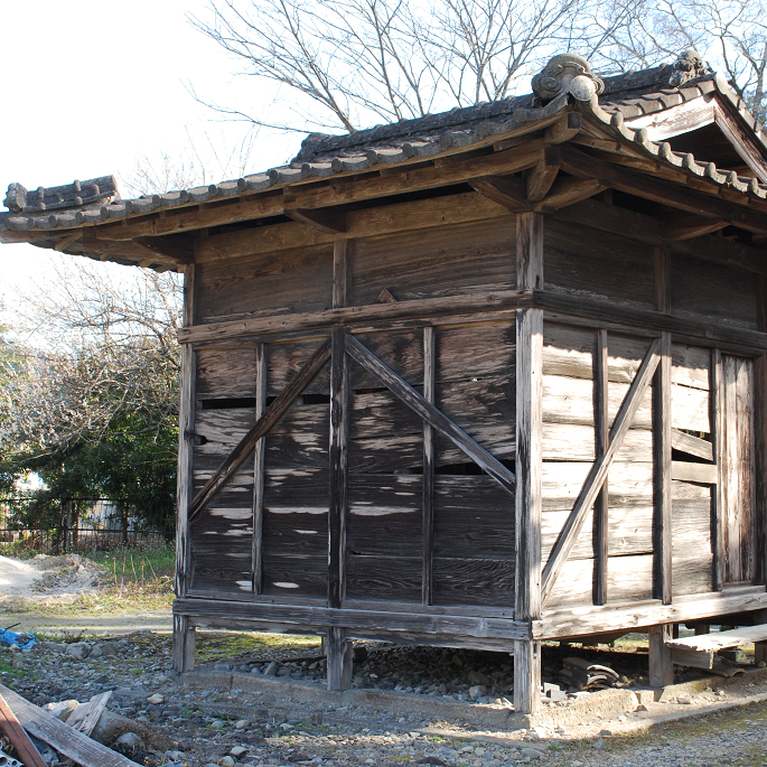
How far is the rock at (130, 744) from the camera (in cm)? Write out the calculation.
Endpoints: (119, 735), (137, 753)
Actual size ≈ 15.0 cm
Size in the image = √((137 − 119)² + (753 − 735)²) = 25 px
Focal length ≈ 970 px
Depth = focal length × actual size ÷ size in the image = 970 × 15.0 ÷ 25 = 582.0 cm
